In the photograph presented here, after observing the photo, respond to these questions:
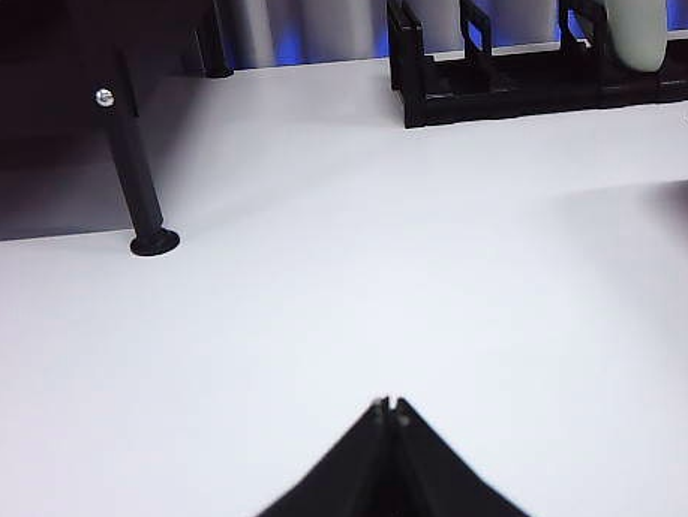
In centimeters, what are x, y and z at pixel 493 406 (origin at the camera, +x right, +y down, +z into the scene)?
(6.2, 6.1, 27.5)

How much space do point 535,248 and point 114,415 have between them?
0.234 meters

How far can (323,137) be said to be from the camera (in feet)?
1.821

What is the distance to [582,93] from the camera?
55.4cm

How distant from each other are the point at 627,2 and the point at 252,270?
0.348 metres

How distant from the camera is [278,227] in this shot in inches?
16.83

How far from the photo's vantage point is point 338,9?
736 millimetres

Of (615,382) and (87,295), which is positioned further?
(87,295)

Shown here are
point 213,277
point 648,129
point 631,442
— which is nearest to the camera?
point 631,442

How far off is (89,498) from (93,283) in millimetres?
158

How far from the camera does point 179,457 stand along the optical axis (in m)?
0.268

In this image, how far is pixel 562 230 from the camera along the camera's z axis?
0.395 m

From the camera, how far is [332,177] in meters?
0.487

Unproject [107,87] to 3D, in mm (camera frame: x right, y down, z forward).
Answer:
(-117, -85, 352)

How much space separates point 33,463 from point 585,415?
0.218m

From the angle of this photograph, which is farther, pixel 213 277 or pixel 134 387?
pixel 213 277

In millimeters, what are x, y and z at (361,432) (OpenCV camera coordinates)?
(3, 29, 111)

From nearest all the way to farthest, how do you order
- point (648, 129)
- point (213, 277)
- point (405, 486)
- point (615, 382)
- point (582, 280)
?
point (405, 486) < point (615, 382) < point (582, 280) < point (213, 277) < point (648, 129)

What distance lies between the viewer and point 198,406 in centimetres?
29.2

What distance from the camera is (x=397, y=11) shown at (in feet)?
1.920

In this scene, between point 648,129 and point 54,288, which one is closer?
point 54,288

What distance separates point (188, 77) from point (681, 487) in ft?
2.064

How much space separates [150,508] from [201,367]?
78mm
